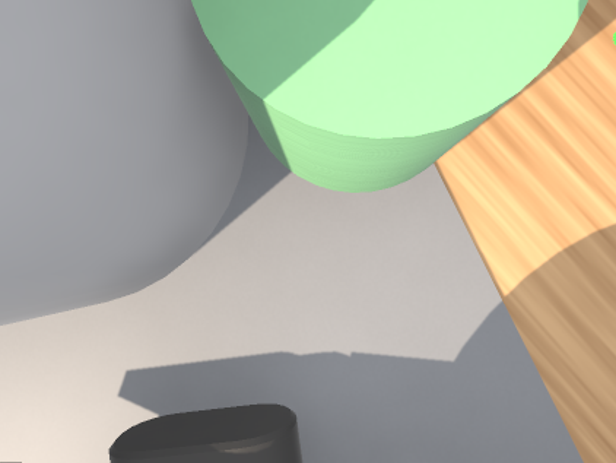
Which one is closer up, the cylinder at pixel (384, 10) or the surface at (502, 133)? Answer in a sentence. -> Between the cylinder at pixel (384, 10) and the surface at (502, 133), the one more in the foreground is the cylinder at pixel (384, 10).
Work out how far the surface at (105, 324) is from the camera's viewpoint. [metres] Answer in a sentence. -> The surface at (105, 324) appears at a camera distance of 0.107 m.
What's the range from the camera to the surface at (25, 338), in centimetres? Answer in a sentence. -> From where the picture was taken, the surface at (25, 338) is about 10.7 cm away.
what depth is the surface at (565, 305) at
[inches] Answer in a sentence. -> Along the camera's viewing axis, the surface at (565, 305) is 4.1 in out.
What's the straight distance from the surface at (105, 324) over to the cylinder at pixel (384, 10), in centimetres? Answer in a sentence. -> The cylinder at pixel (384, 10) lies at a distance from the surface at (105, 324) of about 8.8 cm.
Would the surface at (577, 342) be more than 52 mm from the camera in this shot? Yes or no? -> Yes.
